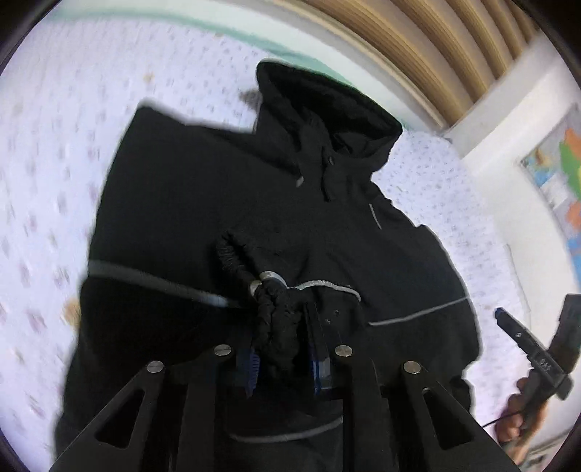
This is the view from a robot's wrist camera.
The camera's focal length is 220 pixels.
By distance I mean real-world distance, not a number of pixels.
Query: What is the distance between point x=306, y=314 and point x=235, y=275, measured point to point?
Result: They're about 5.1 cm apart.
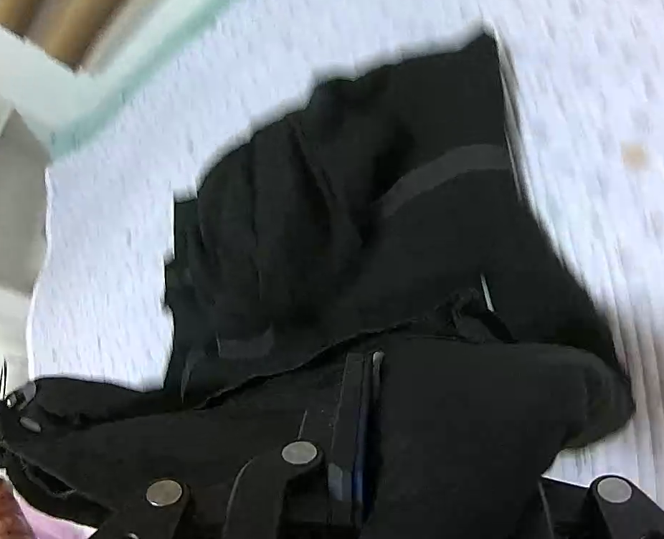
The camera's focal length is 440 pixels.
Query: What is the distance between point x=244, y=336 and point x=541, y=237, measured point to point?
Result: They're about 28.1 cm apart.
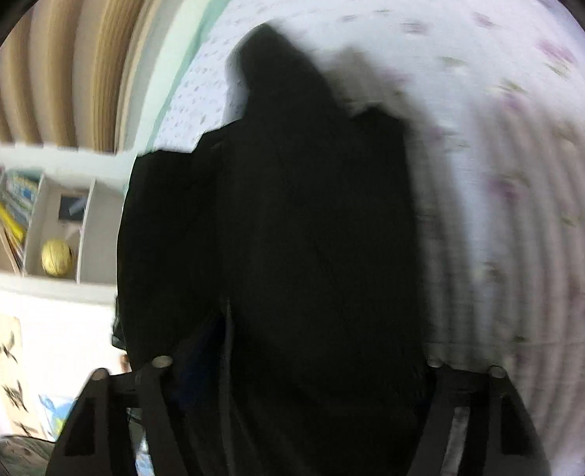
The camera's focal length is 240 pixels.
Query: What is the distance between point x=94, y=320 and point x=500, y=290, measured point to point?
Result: They're about 140.5 cm apart.
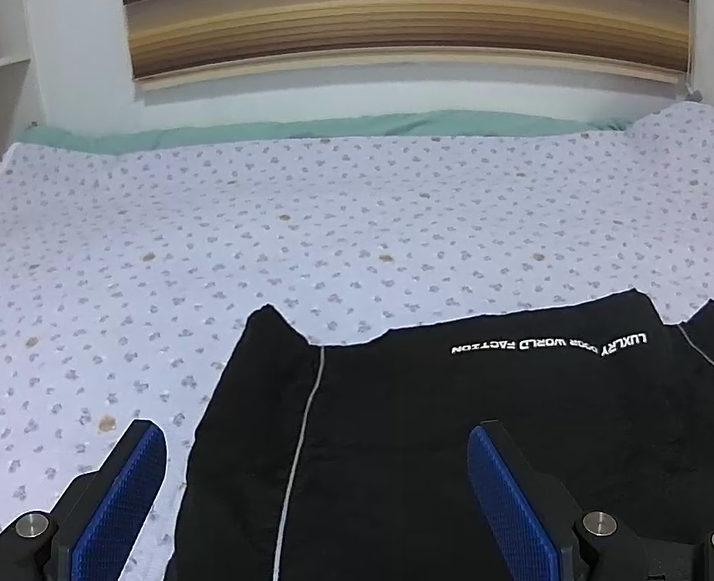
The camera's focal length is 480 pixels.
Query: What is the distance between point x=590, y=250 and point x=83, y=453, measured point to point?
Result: They're about 73.4 cm apart.
